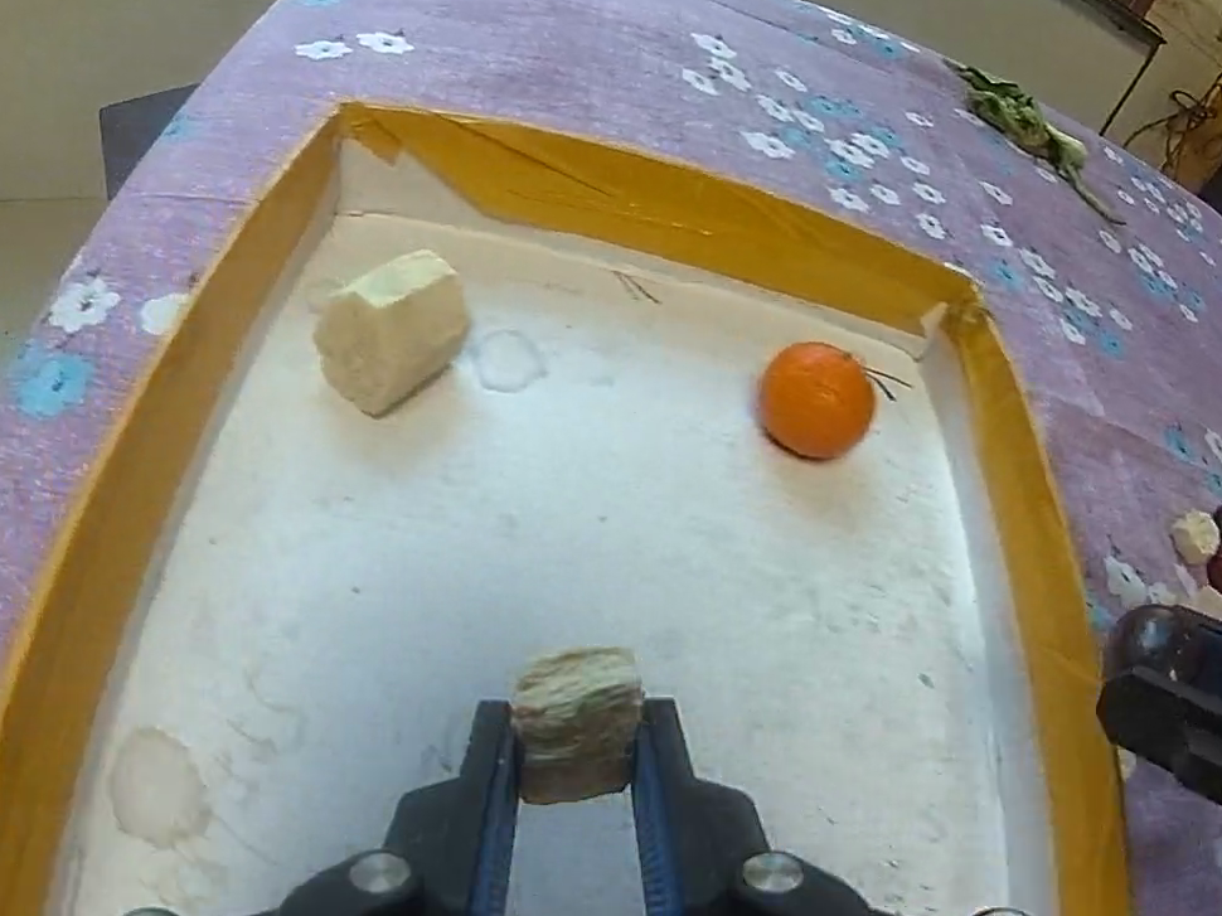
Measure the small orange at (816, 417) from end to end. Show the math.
Physical size ≈ 3.4 cm
Opposite edges: (816, 343), (816, 459)
Size in pixels = 459 - 343 = 116 px
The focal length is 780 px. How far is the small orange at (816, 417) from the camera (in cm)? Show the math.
Depth = focal length × physical size / size in pixels = 780 × 3.4 / 116 = 22.9 cm
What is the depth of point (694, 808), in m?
0.090
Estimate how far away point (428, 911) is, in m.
0.073
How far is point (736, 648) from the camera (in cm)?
18.8
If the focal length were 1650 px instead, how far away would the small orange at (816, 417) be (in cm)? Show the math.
Depth = focal length × physical size / size in pixels = 1650 × 3.4 / 116 = 48.4 cm
